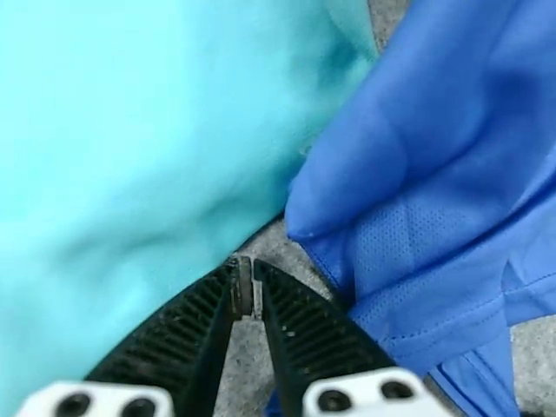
What's the distance to the point at (64, 150) from the camera position? Tell me briefly.
=> Approximately 5.1 inches.
Find a turquoise shirt. Give the pixel, then the depth in inches. Answer "null" if you can't see it.
=> (130, 130), 5.1 inches
